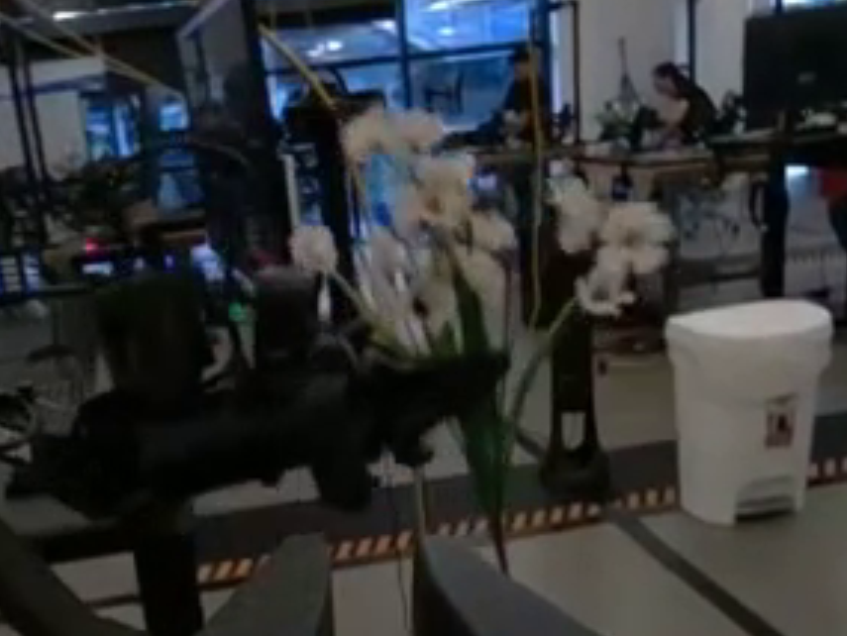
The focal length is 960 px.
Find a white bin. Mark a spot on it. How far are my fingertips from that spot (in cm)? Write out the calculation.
Where the fingertips would meet: pixel (377, 571), depth ≈ 10.9 cm
White bin: pixel (759, 411), depth ≈ 276.8 cm
Ahead = object depth − fingertip depth = 276.8 − 10.9 = 265.9 cm
Right of the fingertips ≈ 136.4 cm
Down from the fingertips ≈ -0.7 cm
Total distance = √(ahead² + right² + down²) = √(265.9² + 136.4² + (-0.7)²) = 298.8 cm
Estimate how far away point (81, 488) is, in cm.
60.0
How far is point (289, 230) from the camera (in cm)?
112.6
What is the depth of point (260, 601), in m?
0.09
